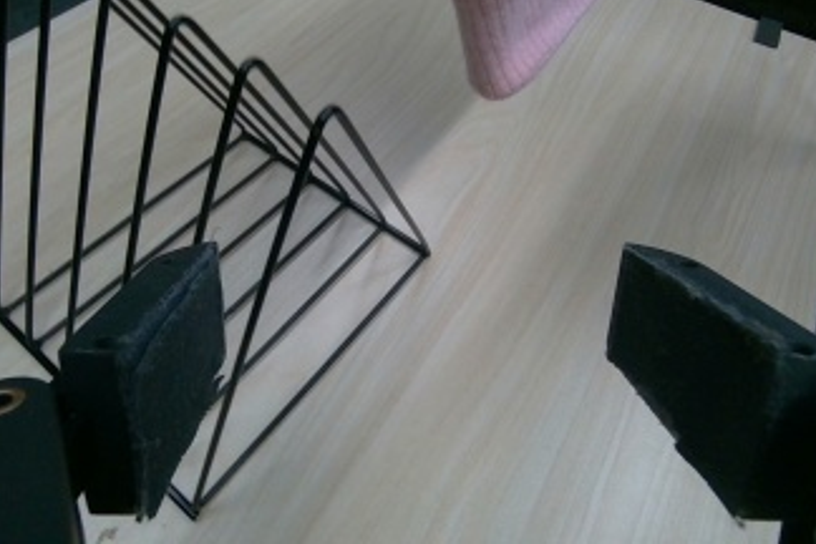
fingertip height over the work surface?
18.9 cm

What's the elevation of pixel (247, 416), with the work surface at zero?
0.0 cm

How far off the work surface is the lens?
28.5 cm

